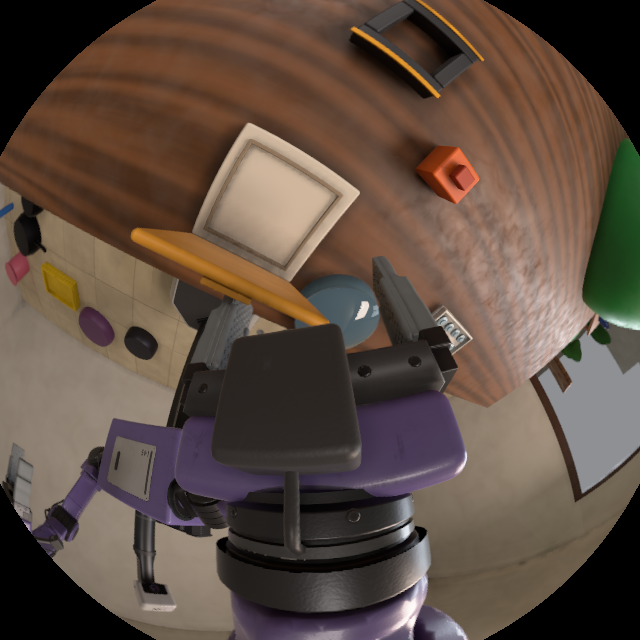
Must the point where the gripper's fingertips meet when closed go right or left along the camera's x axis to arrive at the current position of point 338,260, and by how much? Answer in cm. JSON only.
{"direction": "right", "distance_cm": 3.1}

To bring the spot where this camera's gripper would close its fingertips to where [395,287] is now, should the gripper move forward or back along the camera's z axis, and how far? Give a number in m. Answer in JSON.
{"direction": "back", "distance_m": 0.042}

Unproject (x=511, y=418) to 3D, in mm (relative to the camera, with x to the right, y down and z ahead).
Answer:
(2388, 1228, 1745)

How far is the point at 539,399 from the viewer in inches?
59.50

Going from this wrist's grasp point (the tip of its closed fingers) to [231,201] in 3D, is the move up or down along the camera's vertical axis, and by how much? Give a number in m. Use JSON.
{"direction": "up", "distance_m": 0.090}

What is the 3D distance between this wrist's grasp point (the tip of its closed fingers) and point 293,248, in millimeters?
84

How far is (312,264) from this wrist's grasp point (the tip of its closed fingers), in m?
0.110

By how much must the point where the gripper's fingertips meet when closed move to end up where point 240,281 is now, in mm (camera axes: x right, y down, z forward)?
(-32, 7, -50)

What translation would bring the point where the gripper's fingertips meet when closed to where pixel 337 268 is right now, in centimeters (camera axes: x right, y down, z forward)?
(3.0, -3.8, 10.9)

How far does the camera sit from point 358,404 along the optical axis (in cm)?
6.3

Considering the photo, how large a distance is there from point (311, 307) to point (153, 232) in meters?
0.110

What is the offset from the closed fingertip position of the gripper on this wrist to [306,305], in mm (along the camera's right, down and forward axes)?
(0, 17, -16)

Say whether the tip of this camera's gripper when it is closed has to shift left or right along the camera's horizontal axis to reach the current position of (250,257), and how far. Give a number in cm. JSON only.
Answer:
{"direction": "left", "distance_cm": 6.8}

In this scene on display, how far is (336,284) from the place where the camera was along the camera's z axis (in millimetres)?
259

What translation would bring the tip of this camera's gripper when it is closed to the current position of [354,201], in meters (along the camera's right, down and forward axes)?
(0.046, -0.101, 0.051)

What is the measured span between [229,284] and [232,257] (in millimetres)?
83

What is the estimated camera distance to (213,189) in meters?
0.166

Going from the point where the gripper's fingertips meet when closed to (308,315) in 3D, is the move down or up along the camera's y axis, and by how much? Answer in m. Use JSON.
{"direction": "down", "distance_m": 0.024}

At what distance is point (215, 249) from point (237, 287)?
0.084 meters

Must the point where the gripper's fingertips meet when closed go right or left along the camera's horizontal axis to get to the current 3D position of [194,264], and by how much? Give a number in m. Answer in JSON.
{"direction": "left", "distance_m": 0.054}
